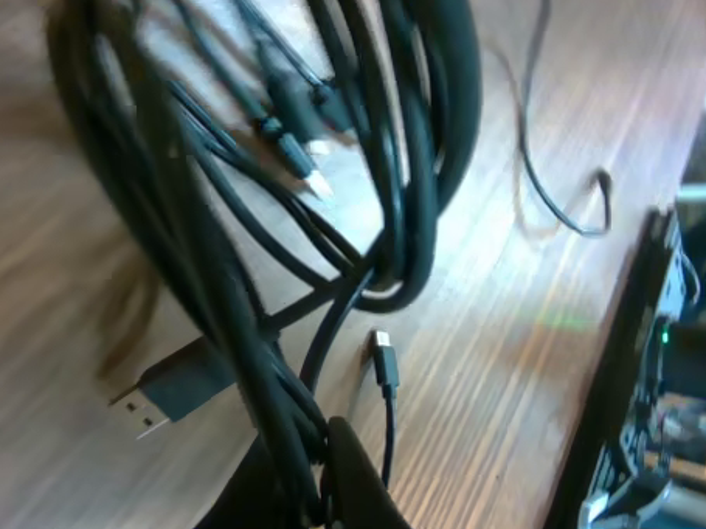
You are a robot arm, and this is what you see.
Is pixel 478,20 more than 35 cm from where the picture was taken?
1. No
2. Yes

1

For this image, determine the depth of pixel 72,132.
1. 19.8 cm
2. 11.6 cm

2

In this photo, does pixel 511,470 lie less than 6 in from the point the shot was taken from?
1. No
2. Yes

1

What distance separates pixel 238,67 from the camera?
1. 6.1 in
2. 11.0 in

1

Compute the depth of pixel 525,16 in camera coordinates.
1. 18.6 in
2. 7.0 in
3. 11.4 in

3

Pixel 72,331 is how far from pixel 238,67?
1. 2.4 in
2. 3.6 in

2

